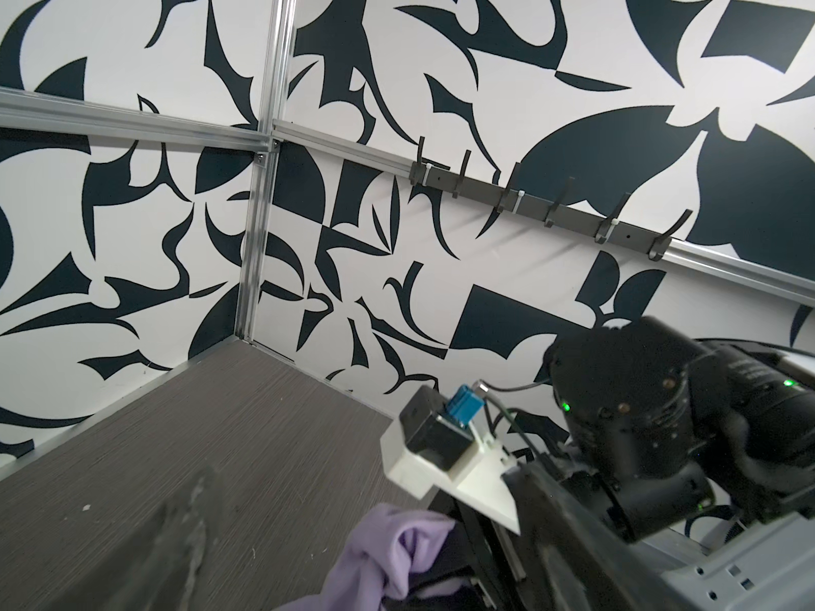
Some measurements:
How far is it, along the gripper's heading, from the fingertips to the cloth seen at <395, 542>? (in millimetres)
~58 millimetres.

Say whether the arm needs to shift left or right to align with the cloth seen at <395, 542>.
Right.

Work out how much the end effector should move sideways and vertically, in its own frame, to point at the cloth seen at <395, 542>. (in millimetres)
Right 20 millimetres / down 128 millimetres.

